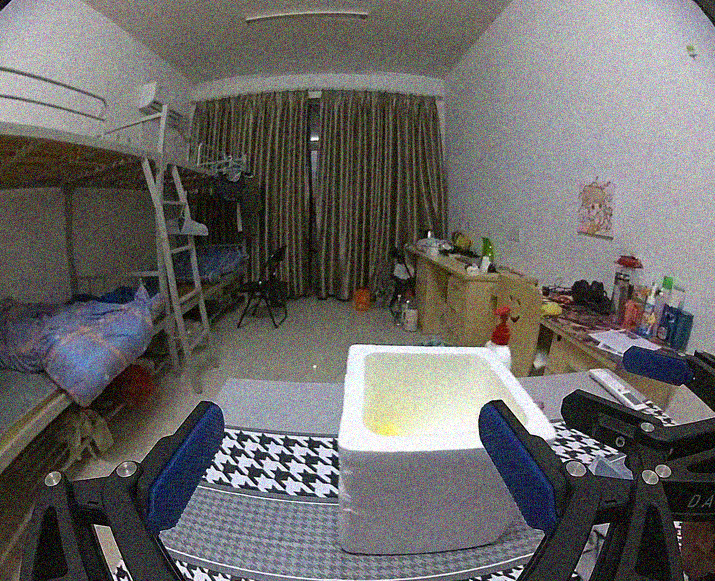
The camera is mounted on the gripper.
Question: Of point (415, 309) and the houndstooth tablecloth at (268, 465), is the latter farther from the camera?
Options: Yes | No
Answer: No

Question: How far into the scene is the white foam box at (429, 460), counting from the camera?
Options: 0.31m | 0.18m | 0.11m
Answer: 0.18m

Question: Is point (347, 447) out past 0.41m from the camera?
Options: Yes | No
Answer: No

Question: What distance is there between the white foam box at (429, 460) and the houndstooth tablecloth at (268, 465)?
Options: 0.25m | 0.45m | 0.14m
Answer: 0.25m

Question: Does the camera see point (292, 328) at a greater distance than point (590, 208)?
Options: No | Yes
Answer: Yes

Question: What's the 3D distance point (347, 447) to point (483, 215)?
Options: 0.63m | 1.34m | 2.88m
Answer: 2.88m

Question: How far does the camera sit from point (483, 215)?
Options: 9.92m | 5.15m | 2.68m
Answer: 2.68m

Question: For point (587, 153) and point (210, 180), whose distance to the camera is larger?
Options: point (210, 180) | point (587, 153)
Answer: point (210, 180)

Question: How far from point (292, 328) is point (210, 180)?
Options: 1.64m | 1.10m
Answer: 1.64m

